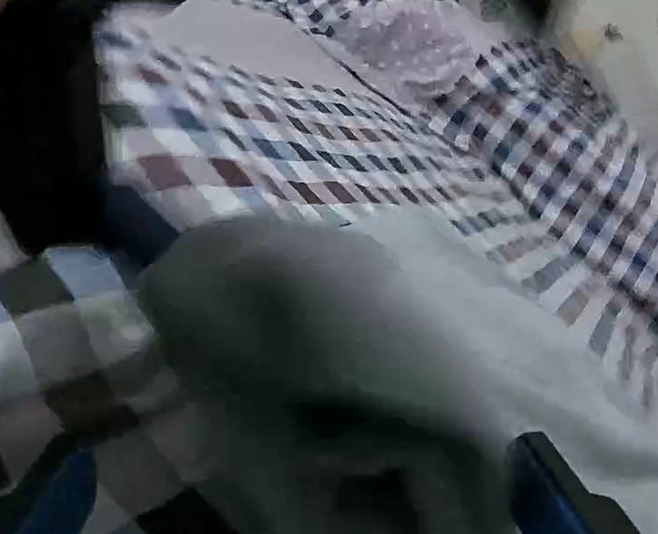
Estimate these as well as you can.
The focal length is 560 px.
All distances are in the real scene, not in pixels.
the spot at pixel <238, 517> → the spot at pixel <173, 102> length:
28cm
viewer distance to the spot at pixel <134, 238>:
16cm
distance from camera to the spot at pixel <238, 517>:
16cm
